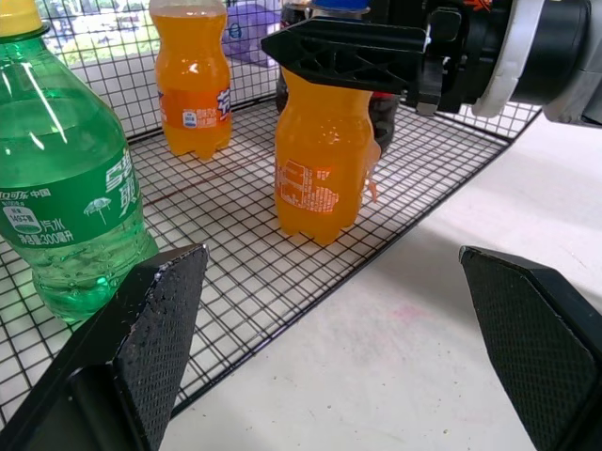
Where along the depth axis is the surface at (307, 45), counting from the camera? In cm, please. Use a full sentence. In camera coordinates, the surface at (307, 45) has a depth of 15.5 cm.
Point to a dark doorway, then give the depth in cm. I can't find the dark doorway in this picture.
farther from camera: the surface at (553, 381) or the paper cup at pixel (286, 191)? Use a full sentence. The camera can't see the paper cup from here.
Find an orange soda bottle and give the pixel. (323, 155)
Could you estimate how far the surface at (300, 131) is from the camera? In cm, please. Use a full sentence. Looking through the camera, the surface at (300, 131) is about 21.3 cm away.
